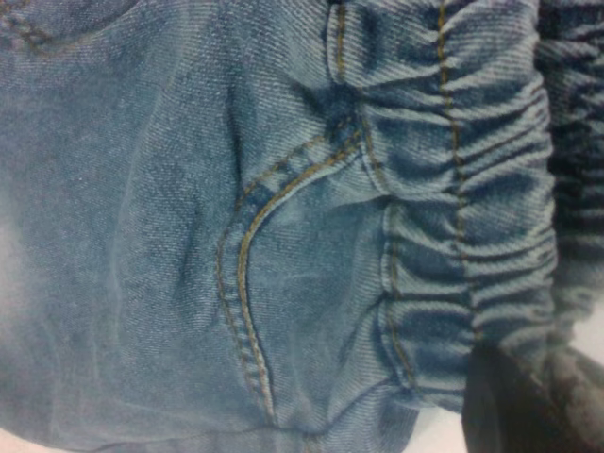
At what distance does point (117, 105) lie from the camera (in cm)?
16.7

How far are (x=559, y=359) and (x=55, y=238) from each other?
156 mm

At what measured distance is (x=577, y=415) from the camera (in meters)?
0.111

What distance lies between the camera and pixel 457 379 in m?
0.131

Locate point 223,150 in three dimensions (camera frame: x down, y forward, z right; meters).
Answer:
(-0.021, 0.146, -0.019)

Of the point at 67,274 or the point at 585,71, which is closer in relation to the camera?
the point at 585,71

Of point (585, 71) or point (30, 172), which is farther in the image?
point (30, 172)

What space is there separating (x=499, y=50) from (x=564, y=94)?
0.020 meters

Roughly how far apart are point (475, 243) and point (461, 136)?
0.073 feet

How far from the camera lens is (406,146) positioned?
0.121 metres

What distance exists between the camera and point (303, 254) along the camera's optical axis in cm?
14.9

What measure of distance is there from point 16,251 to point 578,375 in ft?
0.579

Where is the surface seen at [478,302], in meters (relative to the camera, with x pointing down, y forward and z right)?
(0.015, 0.124, 0.039)

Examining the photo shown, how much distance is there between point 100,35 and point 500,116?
110 mm

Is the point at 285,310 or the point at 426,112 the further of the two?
the point at 285,310

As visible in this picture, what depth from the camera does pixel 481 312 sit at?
0.125m

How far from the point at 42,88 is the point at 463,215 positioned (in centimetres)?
13.0

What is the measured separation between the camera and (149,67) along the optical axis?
0.156 m

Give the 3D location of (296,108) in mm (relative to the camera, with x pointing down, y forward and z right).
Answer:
(-28, 133, 0)

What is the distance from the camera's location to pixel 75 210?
187mm

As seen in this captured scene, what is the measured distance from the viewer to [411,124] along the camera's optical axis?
0.120 m
